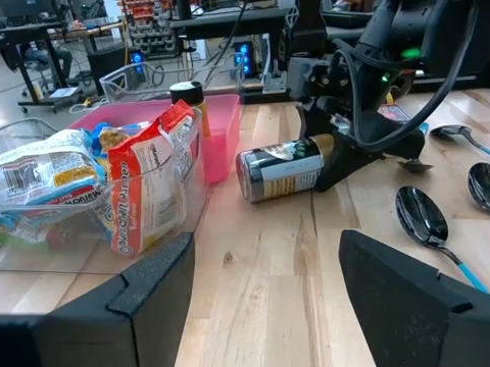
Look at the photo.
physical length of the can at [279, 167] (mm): 102
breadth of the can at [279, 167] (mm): 58
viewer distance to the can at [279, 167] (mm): 368
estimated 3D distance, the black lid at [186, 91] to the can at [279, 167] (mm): 175
